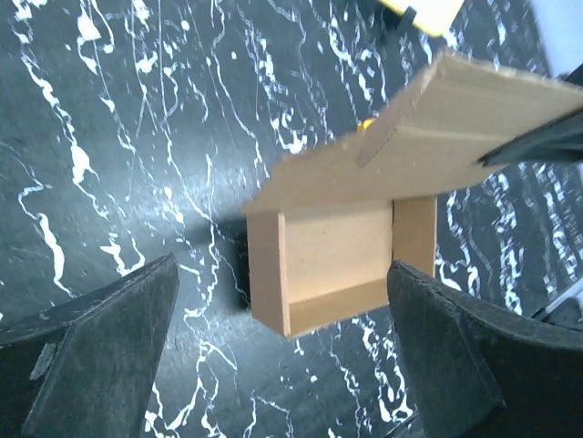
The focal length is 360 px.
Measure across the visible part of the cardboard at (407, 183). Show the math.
True size ≈ 23.9 cm
Edge pixels: (251, 288), (559, 82)
Size in pixels = √((559 − 251)² + (288 − 82)²) = 371 px
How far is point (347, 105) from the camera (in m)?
0.39
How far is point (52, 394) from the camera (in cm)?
7.0
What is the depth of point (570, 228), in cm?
57.4
